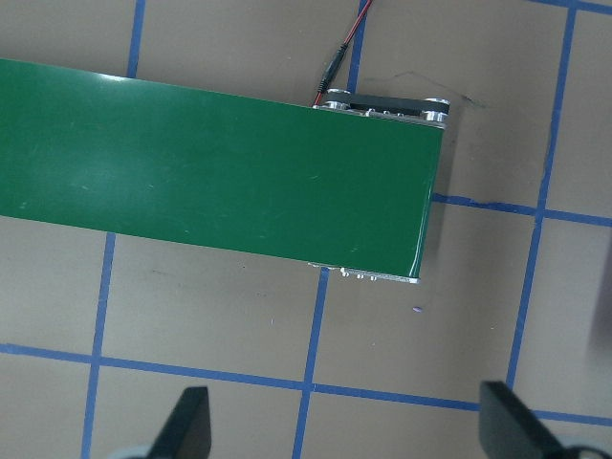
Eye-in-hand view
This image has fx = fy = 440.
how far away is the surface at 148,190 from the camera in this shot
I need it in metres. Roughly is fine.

0.43 m

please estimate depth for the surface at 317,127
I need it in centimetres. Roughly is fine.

43 cm

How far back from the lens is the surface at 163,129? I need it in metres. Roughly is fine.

0.42 m

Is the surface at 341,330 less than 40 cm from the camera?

no

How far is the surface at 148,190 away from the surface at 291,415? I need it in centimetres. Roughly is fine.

30 cm

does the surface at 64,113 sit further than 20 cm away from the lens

yes

